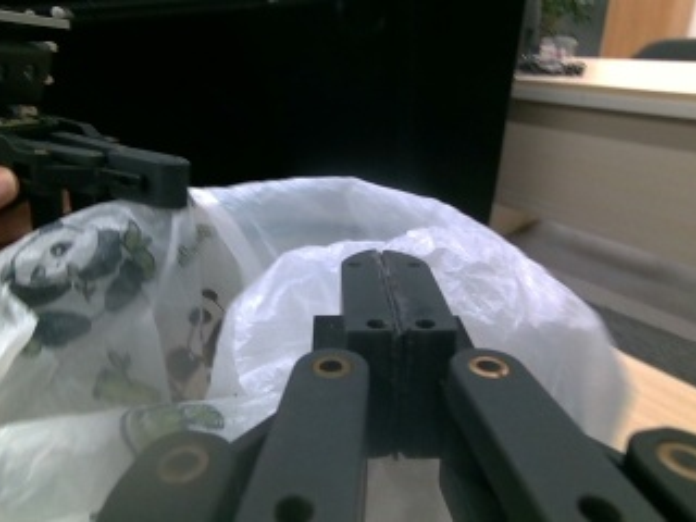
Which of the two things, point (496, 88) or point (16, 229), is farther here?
point (496, 88)

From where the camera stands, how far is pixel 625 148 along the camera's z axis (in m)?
1.50

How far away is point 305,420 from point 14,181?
0.23m

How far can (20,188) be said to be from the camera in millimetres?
226

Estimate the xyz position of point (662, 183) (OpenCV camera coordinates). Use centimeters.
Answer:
(95.6, -23.5, 144.8)

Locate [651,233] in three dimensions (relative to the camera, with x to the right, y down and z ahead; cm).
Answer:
(97.1, -8.7, 152.5)

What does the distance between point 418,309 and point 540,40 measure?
6.731ft

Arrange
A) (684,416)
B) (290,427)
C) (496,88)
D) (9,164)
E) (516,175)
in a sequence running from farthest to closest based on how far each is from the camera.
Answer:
(516,175) → (496,88) → (684,416) → (9,164) → (290,427)

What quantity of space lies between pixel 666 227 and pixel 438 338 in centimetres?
171.2

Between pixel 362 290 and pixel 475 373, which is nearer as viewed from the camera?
pixel 475 373

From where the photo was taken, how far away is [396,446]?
8.7 cm

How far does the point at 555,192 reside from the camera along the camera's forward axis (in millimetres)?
1736

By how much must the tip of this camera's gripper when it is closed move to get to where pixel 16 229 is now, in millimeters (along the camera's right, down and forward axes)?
(-183, -23, 133)

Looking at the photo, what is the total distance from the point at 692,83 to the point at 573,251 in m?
0.79

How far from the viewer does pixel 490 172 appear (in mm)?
1503

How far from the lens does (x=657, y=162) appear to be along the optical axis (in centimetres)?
143.8

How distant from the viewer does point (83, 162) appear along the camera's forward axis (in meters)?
0.23

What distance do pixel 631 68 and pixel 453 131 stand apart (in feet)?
2.75

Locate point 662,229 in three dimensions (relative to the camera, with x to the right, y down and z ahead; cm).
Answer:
(98.6, -9.9, 149.4)

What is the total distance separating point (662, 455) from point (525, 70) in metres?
1.98

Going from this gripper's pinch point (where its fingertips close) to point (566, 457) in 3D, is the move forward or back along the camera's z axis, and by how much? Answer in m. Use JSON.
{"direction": "back", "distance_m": 0.058}

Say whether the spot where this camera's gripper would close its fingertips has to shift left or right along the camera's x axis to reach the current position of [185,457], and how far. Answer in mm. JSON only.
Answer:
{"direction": "left", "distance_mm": 26}

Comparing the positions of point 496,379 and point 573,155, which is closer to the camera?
point 496,379

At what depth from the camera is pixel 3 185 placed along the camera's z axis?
21.5cm

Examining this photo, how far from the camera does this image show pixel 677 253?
148.5 centimetres

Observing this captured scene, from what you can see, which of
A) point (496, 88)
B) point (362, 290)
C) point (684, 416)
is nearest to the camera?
point (362, 290)

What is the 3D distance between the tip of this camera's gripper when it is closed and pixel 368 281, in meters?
0.008
